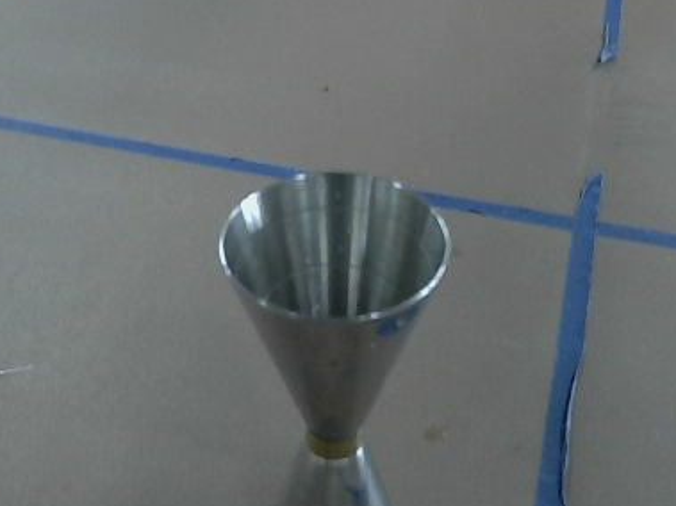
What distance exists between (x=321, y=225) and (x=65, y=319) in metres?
0.17

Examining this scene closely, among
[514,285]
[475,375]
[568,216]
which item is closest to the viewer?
[475,375]

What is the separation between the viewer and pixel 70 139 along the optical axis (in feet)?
1.37

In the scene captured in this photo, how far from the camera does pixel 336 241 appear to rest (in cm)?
19.2

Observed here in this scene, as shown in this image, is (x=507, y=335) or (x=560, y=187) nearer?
(x=507, y=335)

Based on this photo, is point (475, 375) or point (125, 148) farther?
point (125, 148)

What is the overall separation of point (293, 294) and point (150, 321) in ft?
0.47

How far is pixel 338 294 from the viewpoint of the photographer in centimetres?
19.5

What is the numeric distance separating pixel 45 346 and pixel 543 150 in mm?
250

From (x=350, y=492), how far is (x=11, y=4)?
1.470 ft

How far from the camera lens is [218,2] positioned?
0.55 m

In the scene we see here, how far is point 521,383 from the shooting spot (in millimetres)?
297

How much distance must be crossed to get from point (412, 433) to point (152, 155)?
0.21 metres

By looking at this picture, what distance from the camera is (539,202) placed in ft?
1.25

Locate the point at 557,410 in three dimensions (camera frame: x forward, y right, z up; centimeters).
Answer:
(28.7, 7.6, -5.5)

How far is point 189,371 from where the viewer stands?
0.982 ft

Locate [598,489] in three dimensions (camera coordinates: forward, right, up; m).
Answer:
(0.263, 0.083, -0.075)

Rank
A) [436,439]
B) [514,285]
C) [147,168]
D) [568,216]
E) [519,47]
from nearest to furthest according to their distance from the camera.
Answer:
[436,439] → [514,285] → [568,216] → [147,168] → [519,47]

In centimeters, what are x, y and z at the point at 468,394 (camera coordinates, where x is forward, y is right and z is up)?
(29.3, 4.6, -5.0)

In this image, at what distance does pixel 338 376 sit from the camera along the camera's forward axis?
0.18m

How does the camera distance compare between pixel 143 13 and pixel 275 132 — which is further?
pixel 143 13

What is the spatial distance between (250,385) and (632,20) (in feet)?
1.21

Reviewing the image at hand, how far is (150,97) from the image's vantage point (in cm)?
45.1
